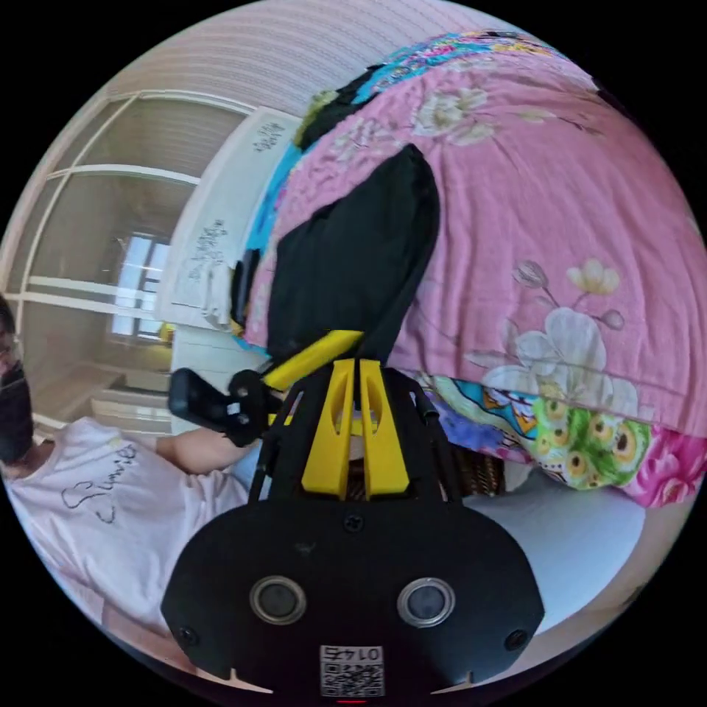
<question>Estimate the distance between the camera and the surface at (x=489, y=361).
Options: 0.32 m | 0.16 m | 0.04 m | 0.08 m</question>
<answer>0.16 m</answer>
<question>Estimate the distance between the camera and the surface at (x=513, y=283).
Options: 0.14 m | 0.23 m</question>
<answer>0.14 m</answer>
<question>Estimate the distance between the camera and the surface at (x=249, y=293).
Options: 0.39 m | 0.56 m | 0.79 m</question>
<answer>0.79 m</answer>
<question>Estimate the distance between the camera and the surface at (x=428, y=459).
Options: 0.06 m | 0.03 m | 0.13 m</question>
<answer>0.06 m</answer>
